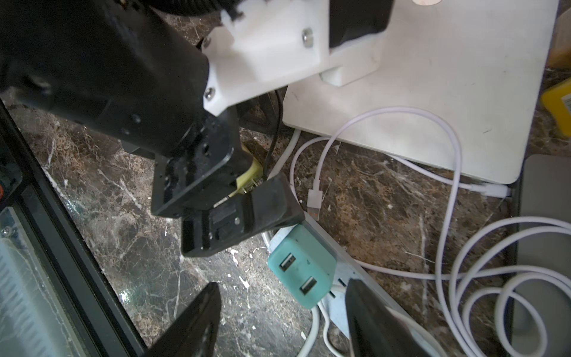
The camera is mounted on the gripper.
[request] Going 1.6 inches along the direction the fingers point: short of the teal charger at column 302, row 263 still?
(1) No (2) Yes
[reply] 1
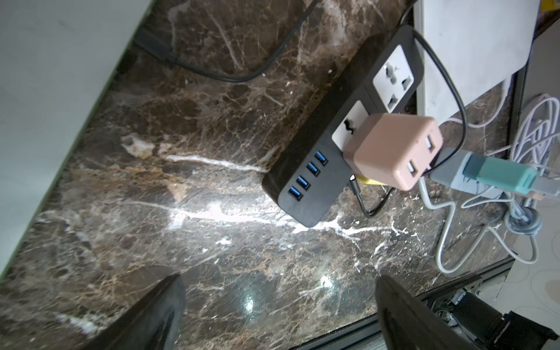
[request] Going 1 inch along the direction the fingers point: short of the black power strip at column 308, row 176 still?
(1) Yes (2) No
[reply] 1
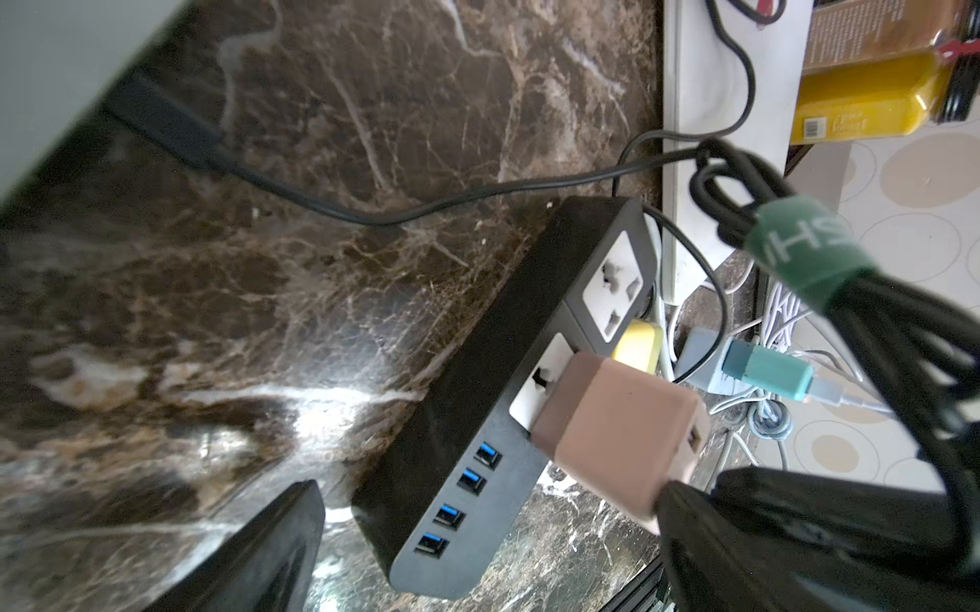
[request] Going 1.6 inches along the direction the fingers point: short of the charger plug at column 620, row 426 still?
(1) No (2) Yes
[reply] 1
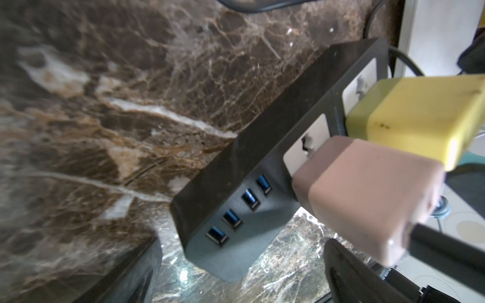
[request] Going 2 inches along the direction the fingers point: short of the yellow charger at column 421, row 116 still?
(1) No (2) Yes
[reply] 1
